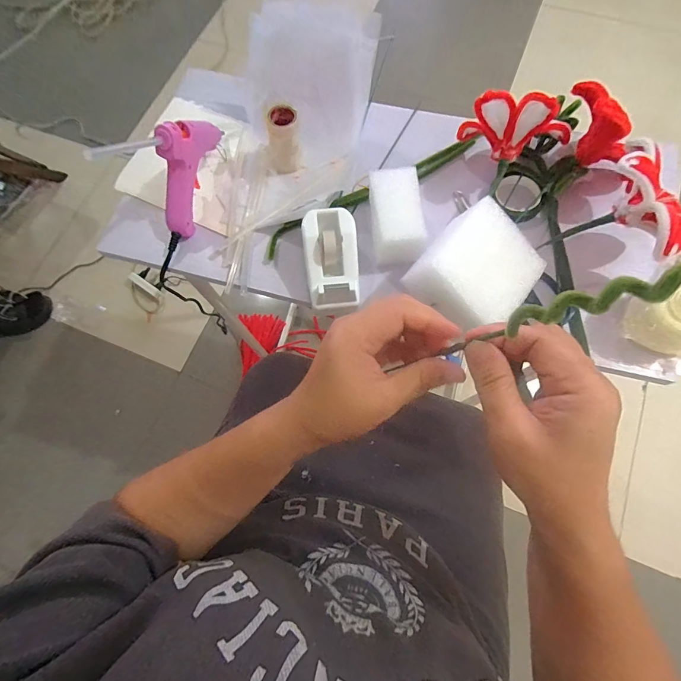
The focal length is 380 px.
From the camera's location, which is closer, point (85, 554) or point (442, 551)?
point (85, 554)

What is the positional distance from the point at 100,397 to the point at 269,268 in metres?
0.93

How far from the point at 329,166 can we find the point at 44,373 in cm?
107.0

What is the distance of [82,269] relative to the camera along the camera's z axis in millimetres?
1143

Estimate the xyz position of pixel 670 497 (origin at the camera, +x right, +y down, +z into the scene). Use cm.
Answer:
(79.9, 38.2, 91.0)

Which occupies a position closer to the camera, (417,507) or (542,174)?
(542,174)

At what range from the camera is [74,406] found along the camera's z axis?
3.567 ft

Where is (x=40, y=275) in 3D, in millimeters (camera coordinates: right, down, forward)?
(-949, -205, 1185)

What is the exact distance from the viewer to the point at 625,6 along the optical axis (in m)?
1.46

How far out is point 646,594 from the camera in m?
1.04

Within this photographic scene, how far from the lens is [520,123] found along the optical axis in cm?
36.4

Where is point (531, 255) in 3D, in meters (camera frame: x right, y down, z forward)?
(0.168, -0.075, 0.331)

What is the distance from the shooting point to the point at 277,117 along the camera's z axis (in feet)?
1.30

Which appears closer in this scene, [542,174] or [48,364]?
[542,174]

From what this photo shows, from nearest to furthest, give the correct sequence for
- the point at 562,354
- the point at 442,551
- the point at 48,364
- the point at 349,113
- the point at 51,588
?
the point at 562,354 → the point at 51,588 → the point at 349,113 → the point at 442,551 → the point at 48,364

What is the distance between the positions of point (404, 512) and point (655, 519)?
816 millimetres

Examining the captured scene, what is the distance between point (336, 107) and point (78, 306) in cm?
101.8

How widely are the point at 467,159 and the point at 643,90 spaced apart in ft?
4.56

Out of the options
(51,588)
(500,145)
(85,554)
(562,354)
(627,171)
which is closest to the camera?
(562,354)

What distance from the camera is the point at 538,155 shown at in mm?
407

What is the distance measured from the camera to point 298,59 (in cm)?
38.0

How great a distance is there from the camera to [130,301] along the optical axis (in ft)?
3.71

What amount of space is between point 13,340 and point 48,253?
30.0 cm
